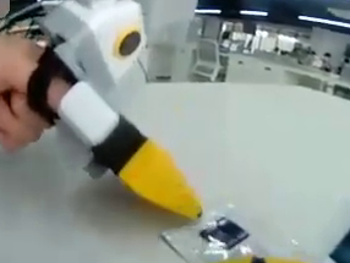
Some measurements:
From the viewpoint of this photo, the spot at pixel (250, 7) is 5.22 m away.
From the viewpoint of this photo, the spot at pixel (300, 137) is 0.32 m away.
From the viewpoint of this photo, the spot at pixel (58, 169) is 0.20 m away.
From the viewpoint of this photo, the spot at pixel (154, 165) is 0.14 m away.
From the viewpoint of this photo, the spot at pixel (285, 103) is 0.55 m away.
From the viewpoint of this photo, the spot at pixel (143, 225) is 0.15 m away.
